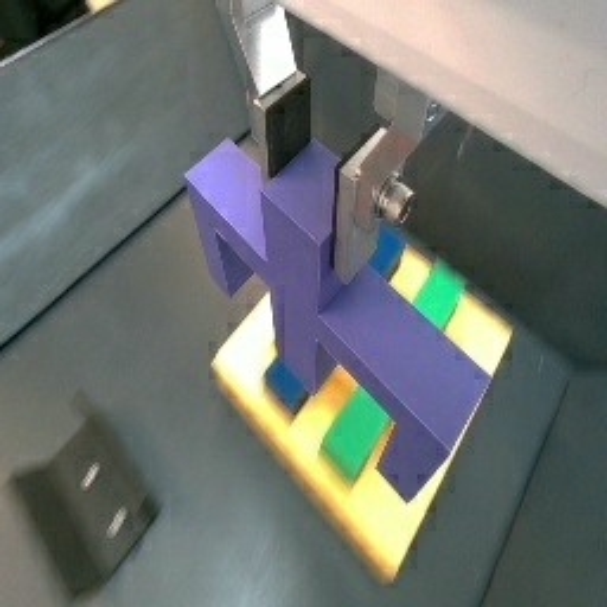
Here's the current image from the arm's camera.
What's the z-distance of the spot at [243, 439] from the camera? About 16.1 inches.
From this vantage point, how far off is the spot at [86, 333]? About 18.3 inches.
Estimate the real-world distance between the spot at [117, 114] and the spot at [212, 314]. About 10.1 inches.
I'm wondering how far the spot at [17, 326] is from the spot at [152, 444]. About 8.7 inches.
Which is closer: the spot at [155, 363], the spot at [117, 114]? The spot at [155, 363].
